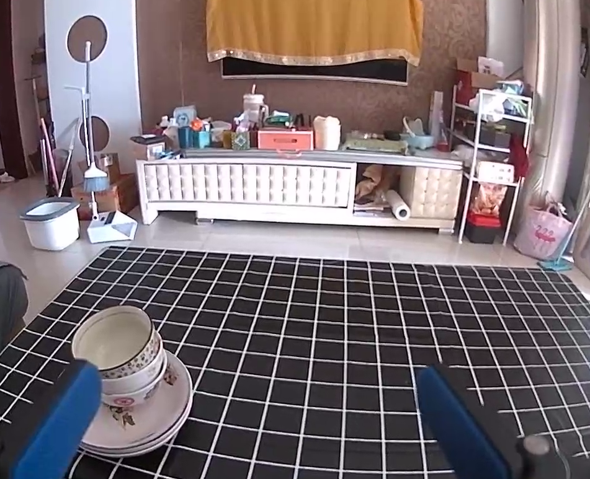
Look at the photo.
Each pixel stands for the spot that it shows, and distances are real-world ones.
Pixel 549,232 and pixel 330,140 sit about 1.281 m from each other.
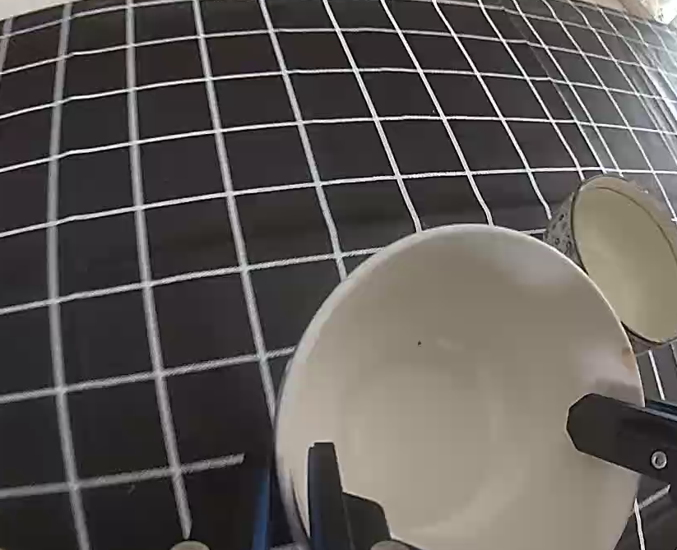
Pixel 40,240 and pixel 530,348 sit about 0.243 m from each other.
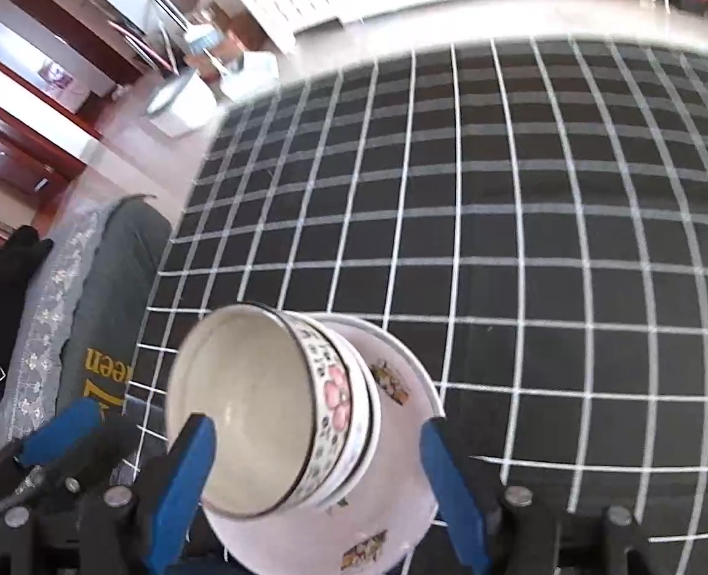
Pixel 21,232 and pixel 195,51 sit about 1.012 m from each other.
